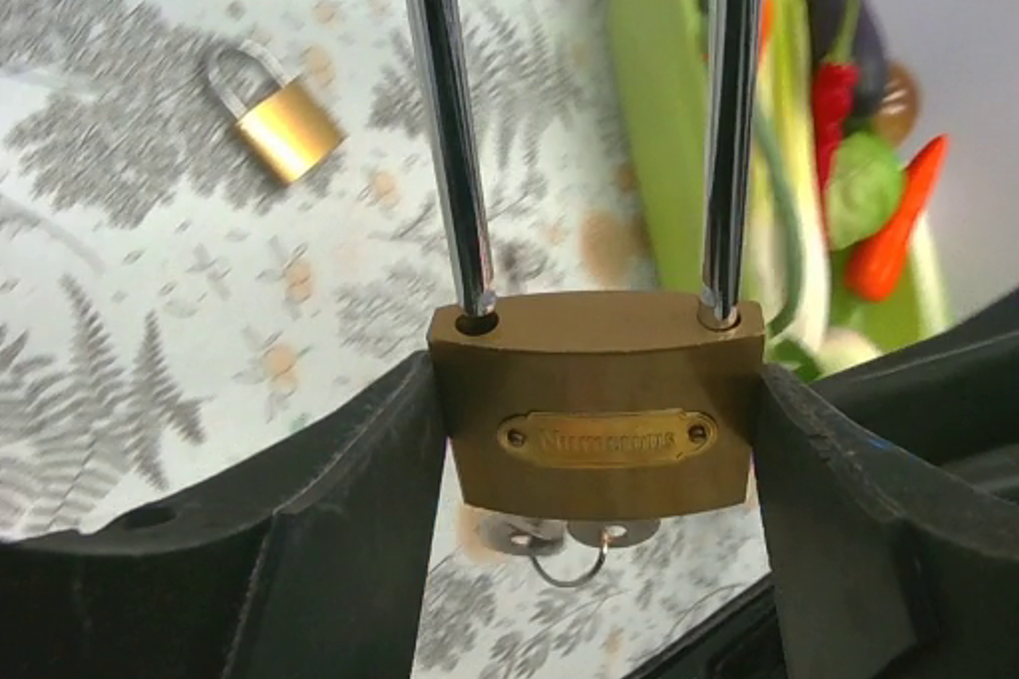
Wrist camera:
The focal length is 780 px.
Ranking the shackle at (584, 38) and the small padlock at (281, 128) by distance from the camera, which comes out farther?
the shackle

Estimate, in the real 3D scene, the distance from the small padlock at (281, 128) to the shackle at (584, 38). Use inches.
about 9.2 inches

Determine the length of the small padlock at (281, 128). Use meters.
about 0.060 meters

